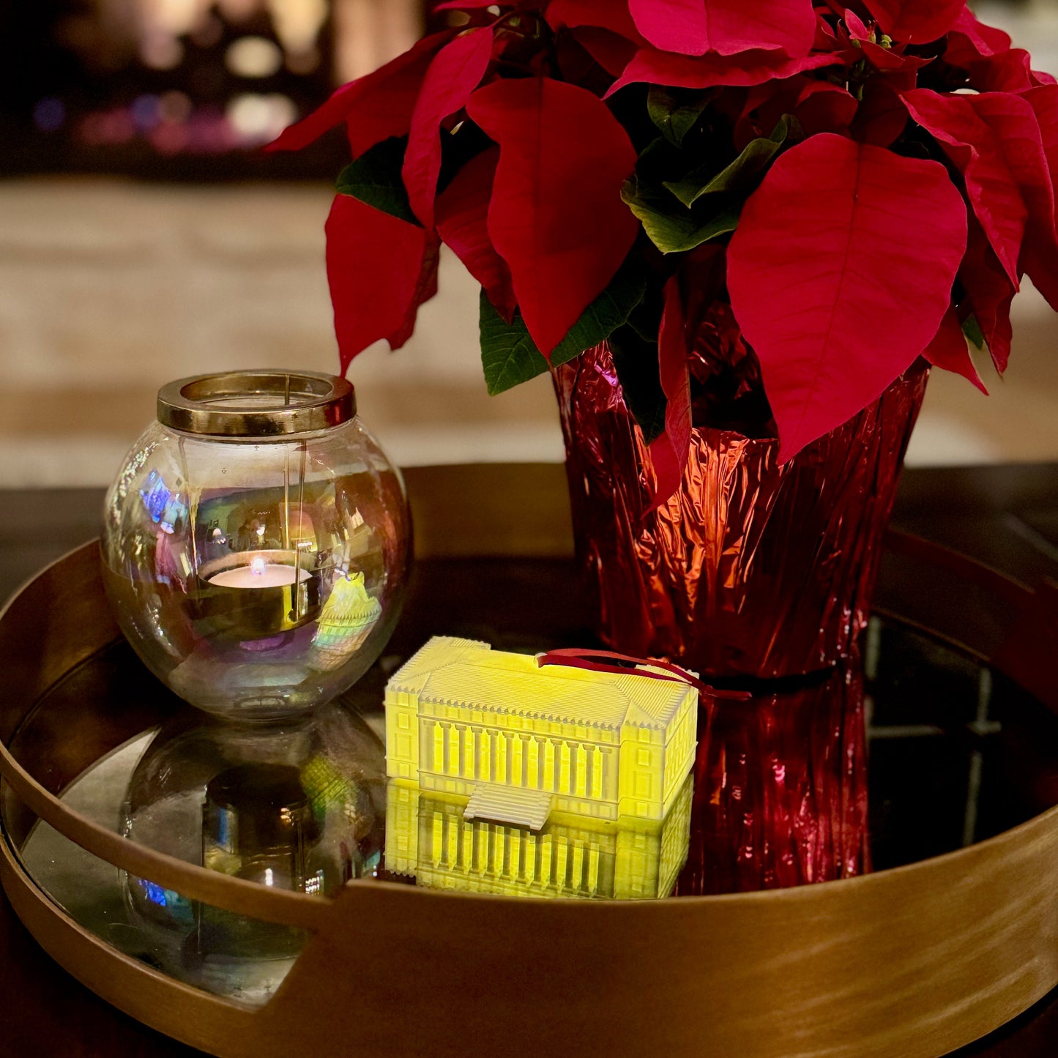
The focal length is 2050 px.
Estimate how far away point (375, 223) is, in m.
0.778
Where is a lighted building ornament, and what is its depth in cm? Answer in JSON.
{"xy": [535, 775], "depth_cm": 72.0}
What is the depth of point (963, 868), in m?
0.620
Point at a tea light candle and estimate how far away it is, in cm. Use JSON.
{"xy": [259, 575], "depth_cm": 76.4}
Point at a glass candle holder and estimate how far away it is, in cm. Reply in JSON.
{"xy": [257, 542], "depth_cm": 76.3}
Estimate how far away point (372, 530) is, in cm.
78.7
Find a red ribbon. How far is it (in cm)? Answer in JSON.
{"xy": [623, 671], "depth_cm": 76.1}
